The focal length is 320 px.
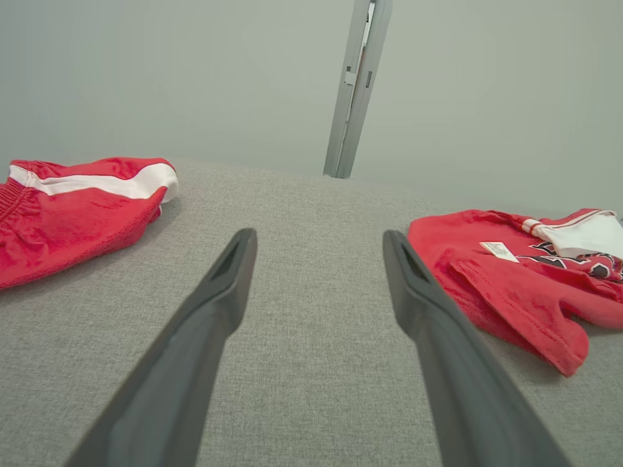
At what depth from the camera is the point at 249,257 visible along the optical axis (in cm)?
9.5

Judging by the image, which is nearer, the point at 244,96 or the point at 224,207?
the point at 224,207

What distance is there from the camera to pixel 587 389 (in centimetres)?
22.9

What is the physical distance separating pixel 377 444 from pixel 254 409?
7.3 centimetres

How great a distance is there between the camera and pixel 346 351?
0.734 ft

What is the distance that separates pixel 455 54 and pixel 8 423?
869mm

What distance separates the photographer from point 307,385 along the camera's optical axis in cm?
20.1

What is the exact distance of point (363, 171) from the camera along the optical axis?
823mm

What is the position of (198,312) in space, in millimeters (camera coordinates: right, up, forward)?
(-26, -18, 73)

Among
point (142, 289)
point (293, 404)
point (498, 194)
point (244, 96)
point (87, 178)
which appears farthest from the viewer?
point (498, 194)

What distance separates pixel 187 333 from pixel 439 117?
32.55 inches

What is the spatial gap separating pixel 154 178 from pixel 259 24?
50.0 cm

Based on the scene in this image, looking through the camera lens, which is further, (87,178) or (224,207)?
(224,207)

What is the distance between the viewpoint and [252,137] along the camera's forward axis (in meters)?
0.751

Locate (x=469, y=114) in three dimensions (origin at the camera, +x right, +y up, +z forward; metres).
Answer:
(0.385, 0.291, 0.764)

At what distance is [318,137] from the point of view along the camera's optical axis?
764 mm

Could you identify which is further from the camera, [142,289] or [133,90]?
[133,90]

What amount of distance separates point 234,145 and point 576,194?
99.5 centimetres

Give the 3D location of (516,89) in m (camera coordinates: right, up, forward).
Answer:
(0.489, 0.346, 0.740)

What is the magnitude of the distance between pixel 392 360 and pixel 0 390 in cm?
23.6

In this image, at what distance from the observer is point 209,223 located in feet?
1.034

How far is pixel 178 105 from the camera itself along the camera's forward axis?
69.7cm

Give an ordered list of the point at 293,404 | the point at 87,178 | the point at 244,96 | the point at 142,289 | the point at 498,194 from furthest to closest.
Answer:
the point at 498,194, the point at 244,96, the point at 87,178, the point at 142,289, the point at 293,404
